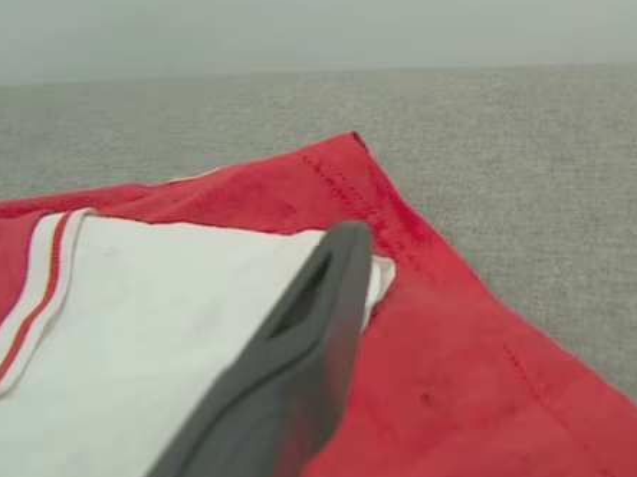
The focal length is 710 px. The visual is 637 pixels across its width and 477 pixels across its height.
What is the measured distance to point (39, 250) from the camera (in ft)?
0.89

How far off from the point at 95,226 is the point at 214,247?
0.05 metres

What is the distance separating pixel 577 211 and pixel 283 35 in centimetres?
41.6

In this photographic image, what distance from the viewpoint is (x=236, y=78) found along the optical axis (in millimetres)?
453

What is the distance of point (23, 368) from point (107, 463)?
51mm

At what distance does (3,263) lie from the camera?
0.27 meters

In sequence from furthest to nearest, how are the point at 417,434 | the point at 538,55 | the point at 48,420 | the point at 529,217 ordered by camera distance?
the point at 538,55
the point at 529,217
the point at 48,420
the point at 417,434

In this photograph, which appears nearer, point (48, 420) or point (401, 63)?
point (48, 420)

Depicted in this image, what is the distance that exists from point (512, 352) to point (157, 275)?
120mm

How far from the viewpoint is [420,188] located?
11.45 inches

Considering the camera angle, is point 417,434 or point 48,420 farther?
point 48,420

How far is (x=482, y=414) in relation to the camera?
175 mm

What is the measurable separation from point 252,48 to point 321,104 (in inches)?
10.57

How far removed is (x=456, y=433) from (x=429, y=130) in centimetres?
19.2

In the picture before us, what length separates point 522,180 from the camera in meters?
0.28

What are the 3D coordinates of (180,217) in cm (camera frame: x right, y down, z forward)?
(-4.7, -0.8, 27.0)

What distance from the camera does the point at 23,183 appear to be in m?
0.37

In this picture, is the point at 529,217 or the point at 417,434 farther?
the point at 529,217

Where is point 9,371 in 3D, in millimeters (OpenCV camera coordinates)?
(-86, 38, 230)

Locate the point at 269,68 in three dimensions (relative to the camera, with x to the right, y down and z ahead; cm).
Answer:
(-4.0, -15.0, 64.0)

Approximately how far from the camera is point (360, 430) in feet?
0.60

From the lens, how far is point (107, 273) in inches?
10.04

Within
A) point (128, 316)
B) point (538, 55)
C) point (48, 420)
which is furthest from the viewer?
point (538, 55)
